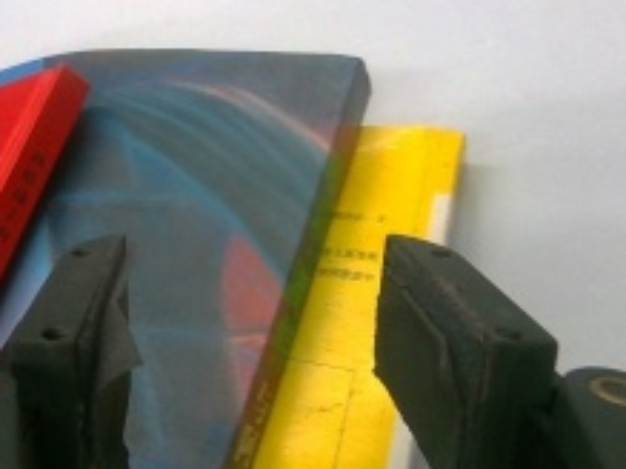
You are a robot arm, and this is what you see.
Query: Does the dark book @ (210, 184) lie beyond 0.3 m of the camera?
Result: no
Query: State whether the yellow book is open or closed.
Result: closed
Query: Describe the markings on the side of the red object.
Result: dark printed characters
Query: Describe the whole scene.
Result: A large dark blue-grey book with a colorful curved design lies partly over a yellow book on a pale surface. A red object with dark characters on its side rests at the left. Two black gripper fingers reach in from the bottom of the view.
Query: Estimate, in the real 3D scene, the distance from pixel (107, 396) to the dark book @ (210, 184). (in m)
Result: From pixel (107, 396) to the dark book @ (210, 184) it is 0.094 m.
